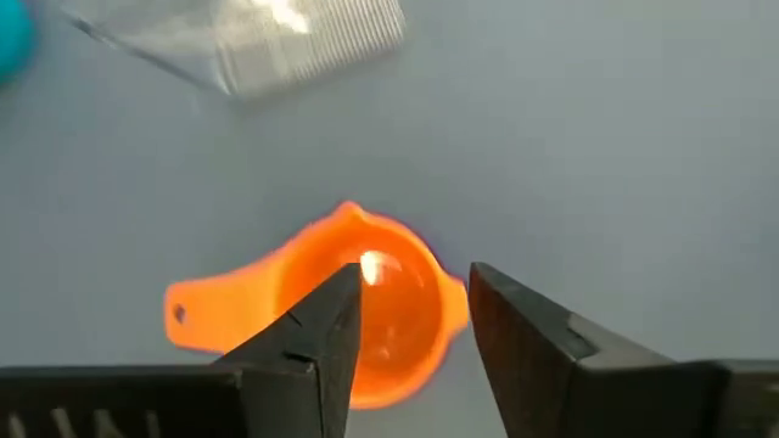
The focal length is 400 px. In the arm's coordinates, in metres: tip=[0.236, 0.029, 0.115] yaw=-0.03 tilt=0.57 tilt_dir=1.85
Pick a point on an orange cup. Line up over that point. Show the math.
Orange cup: at (377, 303)
Spot straight below the gripper: (442, 288)
Gap right in the image ~ -0.030 m
Gap up in the image ~ -0.007 m
Image right, in the arm's axes = (cos(yaw), sin(yaw)) = (cos(-0.03), sin(-0.03)) = (1.000, -0.030)
Image up, in the arm's axes = (-sin(yaw), cos(yaw)) = (0.030, 1.000)
Move = gap right * image right + gap up * image up = -0.030 * (1.000, -0.030) + (-0.007) * (0.030, 1.000) = (-0.030, -0.006) m
Target = tip + move = (0.236, 0.029) + (-0.030, -0.006) = (0.206, 0.023) m
Length of the move = sqrt((-0.030)**2 + (-0.006)**2) = 0.031 m
Lined up before moving (within 0.02 m)? 0.031 >= 0.02, so no
